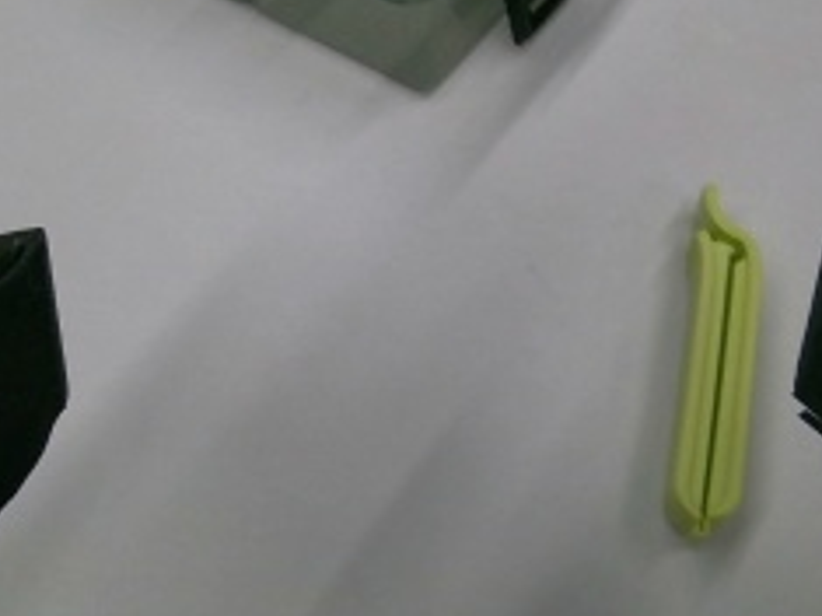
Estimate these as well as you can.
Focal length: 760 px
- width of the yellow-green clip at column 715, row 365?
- about 1.1 centimeters
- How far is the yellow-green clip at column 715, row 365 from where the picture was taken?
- about 13.6 centimeters
